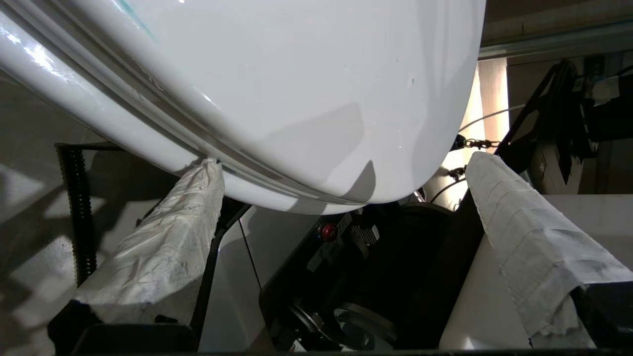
<question>Depth estimate for the closed lid at 297,88, please. In metres, please. Reply in plain English.</question>
<answer>Depth: 0.117 m.</answer>
<question>Depth of pixel 403,71 from the viewer in metres? Reply in plain English.</question>
<answer>Roughly 0.172 m.</answer>
<question>Please tell me the depth of pixel 332,52 as seen from the camera. In metres, please. Reply in plain English.</question>
<answer>The depth is 0.128 m.</answer>
<question>Quick sanity check: pixel 273,143 more than 0.05 m out from the camera?</question>
<answer>Yes.</answer>
<question>how far away is pixel 269,247 from the camera in this shot
In metres, please. Reply in plain English.</question>
<answer>About 0.379 m.</answer>
<question>Could you estimate how far pixel 293,41 is from the camera in metres? Reply in plain English.</question>
<answer>It's roughly 0.112 m from the lens.</answer>
<question>More than 0.2 m between the camera and pixel 606,210?</question>
<answer>Yes.</answer>
